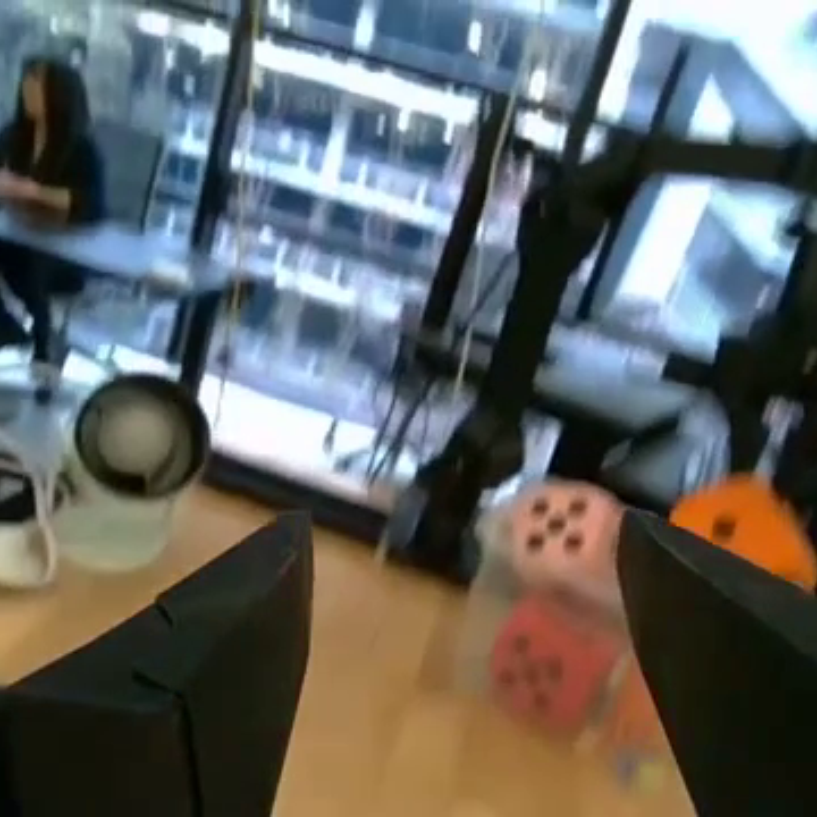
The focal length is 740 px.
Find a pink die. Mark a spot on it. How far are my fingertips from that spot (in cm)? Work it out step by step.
Where the fingertips would meet: pixel (460, 545), depth ≈ 11.0 cm
Pink die: pixel (563, 518), depth ≈ 56.2 cm
Forward = object depth - fingertip depth = 56.2 - 11.0 = 45.2 cm
Right of the fingertips ≈ 12.1 cm
Down from the fingertips ≈ 5.9 cm
Straight-line distance = √(forward² + right² + down²) = √(45.2² + 12.1² + 5.9²) = 47.2 cm
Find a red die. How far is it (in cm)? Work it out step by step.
Location: (554, 654)
Edge pixels: (497, 637), (599, 691)
Size in the image = √((599 - 497)² + (691 - 637)²) = 115 px
Real size ≈ 8.8 cm
Distance from the camera = focal length · real size / size in the image = 740 · 8.8 / 115 = 56.6 cm
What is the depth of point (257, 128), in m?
3.05
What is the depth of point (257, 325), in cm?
329.6
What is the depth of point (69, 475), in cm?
63.2
